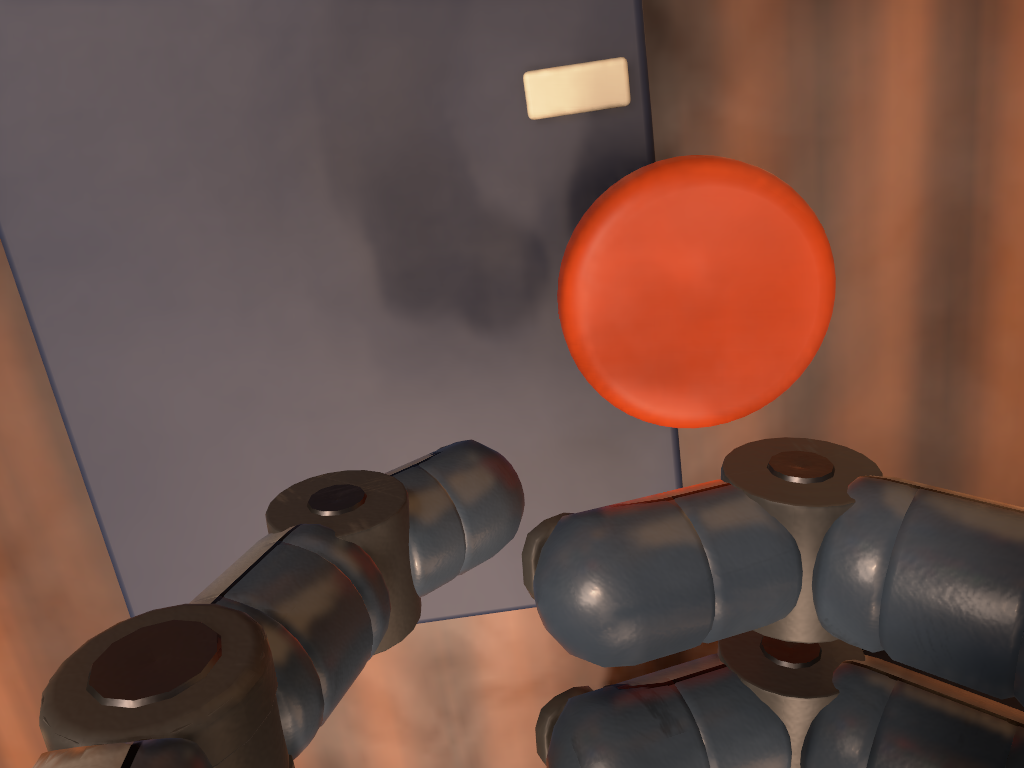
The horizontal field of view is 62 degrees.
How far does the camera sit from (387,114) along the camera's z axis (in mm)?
147

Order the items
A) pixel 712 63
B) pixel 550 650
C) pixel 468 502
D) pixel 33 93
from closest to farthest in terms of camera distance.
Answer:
pixel 468 502, pixel 33 93, pixel 712 63, pixel 550 650

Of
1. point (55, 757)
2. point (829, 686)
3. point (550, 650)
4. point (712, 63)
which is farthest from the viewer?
point (550, 650)

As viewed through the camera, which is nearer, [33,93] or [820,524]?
[820,524]

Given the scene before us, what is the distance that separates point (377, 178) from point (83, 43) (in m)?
0.05

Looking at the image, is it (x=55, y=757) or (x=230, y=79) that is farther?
(x=230, y=79)

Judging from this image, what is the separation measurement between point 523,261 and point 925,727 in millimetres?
100

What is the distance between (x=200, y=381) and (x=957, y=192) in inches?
7.37

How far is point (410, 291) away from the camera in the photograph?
158 mm

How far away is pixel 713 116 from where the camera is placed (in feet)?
0.68

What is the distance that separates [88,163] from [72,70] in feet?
0.05

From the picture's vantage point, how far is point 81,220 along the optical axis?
0.498 feet

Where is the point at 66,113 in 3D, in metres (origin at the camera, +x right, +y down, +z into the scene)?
(-0.077, -0.047, 0.146)

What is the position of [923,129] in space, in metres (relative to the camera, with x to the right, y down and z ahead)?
(0.102, -0.063, 0.209)

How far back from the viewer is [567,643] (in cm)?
8.1

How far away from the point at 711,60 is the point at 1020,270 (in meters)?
0.10

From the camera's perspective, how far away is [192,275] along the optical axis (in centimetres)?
15.5

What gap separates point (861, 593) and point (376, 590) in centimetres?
5.4

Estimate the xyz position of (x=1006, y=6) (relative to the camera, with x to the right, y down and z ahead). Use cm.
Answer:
(11.7, -9.0, 20.0)

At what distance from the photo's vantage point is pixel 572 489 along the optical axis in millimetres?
172

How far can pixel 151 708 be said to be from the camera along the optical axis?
2.91 inches

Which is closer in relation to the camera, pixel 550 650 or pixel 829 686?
pixel 829 686

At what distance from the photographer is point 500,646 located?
25.5 centimetres
